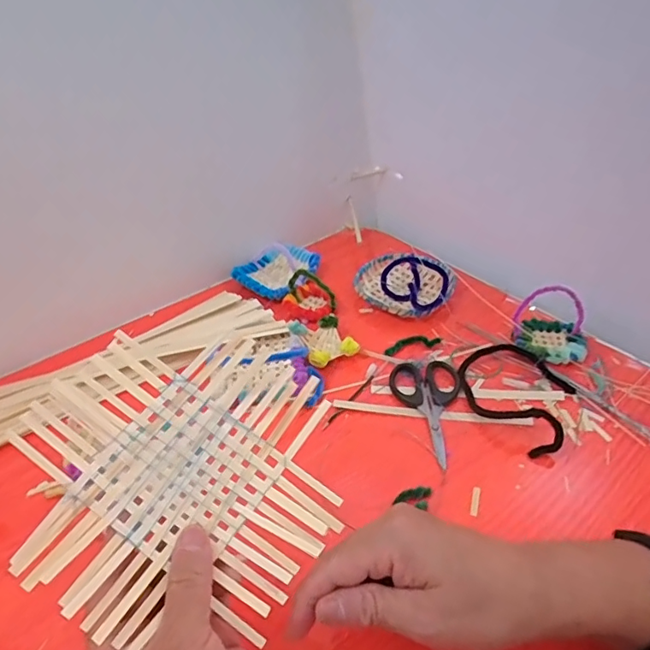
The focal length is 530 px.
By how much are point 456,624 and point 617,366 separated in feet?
1.125

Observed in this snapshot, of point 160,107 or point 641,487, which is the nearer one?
point 641,487

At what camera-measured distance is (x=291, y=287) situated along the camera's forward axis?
0.594 meters

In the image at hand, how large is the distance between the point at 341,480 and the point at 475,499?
0.336 ft

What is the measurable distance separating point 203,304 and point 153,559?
1.198ft

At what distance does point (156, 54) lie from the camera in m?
0.599

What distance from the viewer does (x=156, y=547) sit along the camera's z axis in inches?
10.69

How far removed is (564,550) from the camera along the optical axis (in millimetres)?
286

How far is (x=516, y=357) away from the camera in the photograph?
0.510 metres

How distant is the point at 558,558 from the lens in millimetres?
277

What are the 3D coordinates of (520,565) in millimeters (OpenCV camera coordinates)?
(100, 124, 267)

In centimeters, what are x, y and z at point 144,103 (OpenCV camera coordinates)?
(-21.9, -27.0, 64.6)

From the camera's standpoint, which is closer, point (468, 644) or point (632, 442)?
point (468, 644)

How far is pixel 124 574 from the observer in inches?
10.28

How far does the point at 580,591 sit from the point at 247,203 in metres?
0.600

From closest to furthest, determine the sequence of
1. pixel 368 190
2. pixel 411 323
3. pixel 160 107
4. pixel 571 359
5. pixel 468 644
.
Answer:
pixel 468 644 → pixel 571 359 → pixel 411 323 → pixel 160 107 → pixel 368 190

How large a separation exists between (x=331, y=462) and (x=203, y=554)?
6.82 inches

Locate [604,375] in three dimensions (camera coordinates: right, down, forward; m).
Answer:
(0.260, 0.047, 0.489)

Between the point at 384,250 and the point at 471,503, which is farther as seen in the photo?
the point at 384,250

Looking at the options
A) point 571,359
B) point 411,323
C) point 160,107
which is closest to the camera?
point 571,359

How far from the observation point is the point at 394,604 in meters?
0.260

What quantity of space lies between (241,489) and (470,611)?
0.134 metres

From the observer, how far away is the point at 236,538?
0.924 ft
